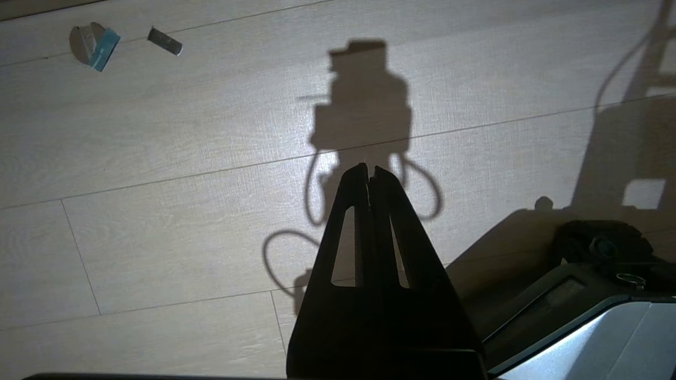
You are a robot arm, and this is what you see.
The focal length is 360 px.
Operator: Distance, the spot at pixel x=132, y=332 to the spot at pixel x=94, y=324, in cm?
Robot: The distance is about 6.4 cm.
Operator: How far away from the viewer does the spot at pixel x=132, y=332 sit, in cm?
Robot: That's 59.0 cm.
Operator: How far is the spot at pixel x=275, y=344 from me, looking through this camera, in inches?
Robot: Roughly 23.1 in.
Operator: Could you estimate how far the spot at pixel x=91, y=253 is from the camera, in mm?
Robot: 563 mm from the camera.
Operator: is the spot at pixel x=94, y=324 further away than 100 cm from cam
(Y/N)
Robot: N
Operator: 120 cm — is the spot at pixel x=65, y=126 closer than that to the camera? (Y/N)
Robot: Y
